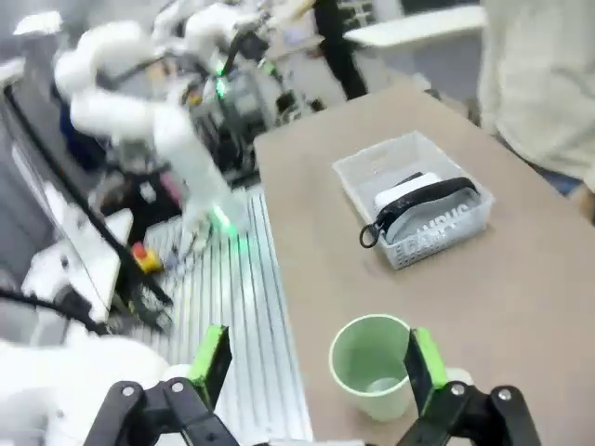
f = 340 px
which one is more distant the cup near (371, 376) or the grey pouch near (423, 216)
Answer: grey pouch
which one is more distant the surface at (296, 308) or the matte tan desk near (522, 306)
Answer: surface at (296, 308)
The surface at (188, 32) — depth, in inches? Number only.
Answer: 33.0
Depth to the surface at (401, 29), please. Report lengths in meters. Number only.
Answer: 1.708
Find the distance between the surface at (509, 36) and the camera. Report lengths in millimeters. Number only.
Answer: 529
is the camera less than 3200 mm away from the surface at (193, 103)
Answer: yep
